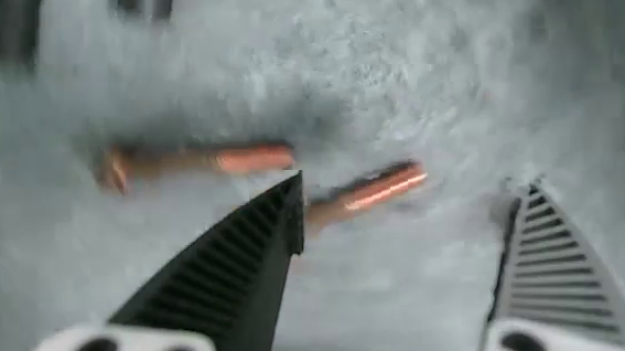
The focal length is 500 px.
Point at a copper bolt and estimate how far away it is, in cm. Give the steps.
Position in the image: (122, 166)
Endpoints: (102, 170), (286, 168)
Span in the image = sqrt((286 - 102)**2 + (170 - 168)**2) = 184 px
Real span ~ 7.0 cm
Distance = focal length * real span / span in the image = 500 * 7.0 / 184 = 19.0 cm
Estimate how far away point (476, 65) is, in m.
0.171
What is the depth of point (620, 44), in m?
0.163
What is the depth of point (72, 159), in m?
0.200
